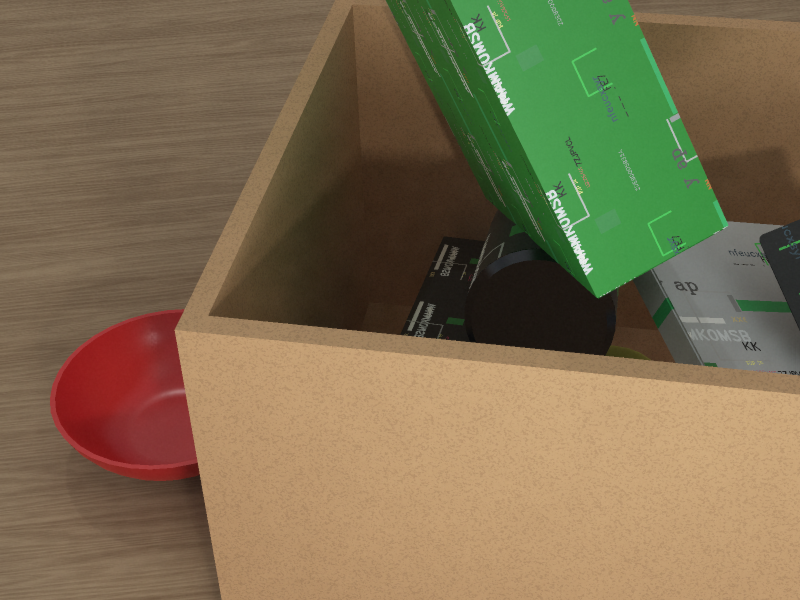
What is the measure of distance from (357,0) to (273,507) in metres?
0.311

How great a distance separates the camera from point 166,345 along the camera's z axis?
859 millimetres

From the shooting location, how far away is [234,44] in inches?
47.38

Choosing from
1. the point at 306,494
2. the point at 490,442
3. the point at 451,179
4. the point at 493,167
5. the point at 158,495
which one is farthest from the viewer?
the point at 451,179

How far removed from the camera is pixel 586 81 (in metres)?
0.547

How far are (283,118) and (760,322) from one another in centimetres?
25.8

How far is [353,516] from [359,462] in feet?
0.115

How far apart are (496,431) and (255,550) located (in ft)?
0.479

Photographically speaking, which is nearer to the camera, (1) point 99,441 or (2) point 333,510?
(2) point 333,510

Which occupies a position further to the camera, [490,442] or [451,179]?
[451,179]

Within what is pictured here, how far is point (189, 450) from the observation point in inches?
31.98

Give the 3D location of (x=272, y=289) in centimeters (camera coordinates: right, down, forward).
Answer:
(-6.1, -0.5, 66.6)

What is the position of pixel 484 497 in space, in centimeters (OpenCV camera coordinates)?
(3.6, 8.4, 59.0)

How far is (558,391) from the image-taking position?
0.543m

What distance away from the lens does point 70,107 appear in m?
1.129

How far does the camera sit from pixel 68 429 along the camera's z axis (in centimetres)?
79.1

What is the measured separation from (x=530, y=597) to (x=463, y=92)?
231 millimetres

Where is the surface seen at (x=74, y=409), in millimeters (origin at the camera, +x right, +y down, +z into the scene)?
(-192, 64, 813)

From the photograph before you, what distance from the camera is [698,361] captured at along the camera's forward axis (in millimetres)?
649

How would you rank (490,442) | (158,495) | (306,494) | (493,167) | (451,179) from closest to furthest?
(490,442), (306,494), (493,167), (158,495), (451,179)

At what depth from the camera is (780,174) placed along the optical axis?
31.35 inches

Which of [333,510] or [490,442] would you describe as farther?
[333,510]

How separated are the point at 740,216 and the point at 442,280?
0.182 metres
